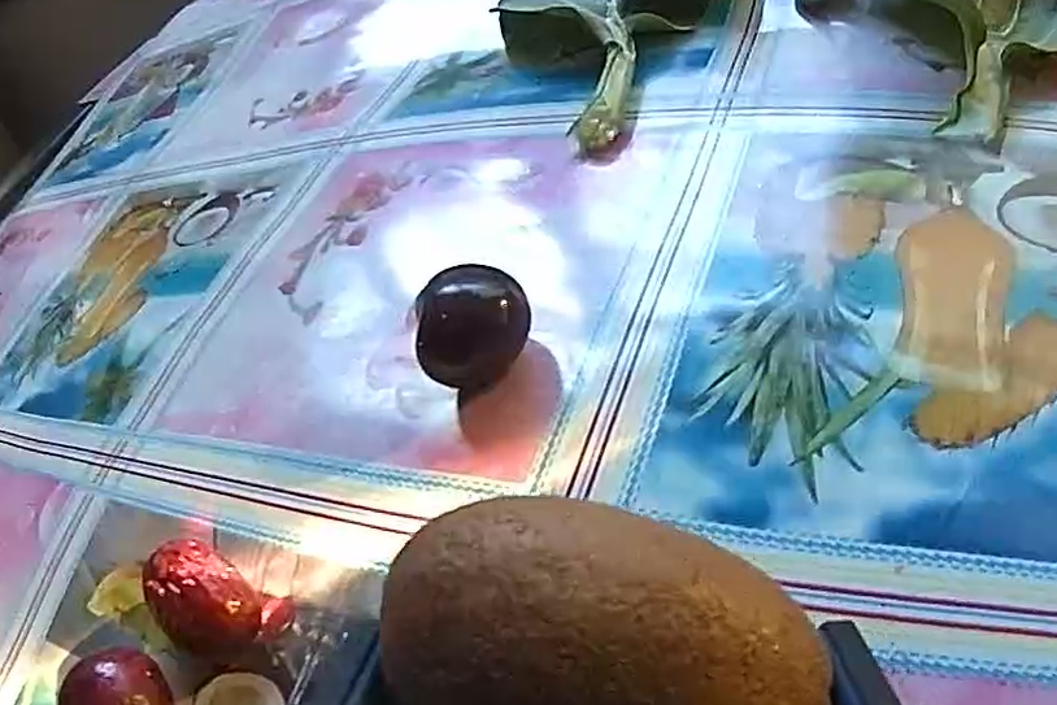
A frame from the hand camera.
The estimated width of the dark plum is 1.0 in.
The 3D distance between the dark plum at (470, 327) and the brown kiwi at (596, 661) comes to 3.5 in.
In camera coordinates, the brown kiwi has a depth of 3.6 in.
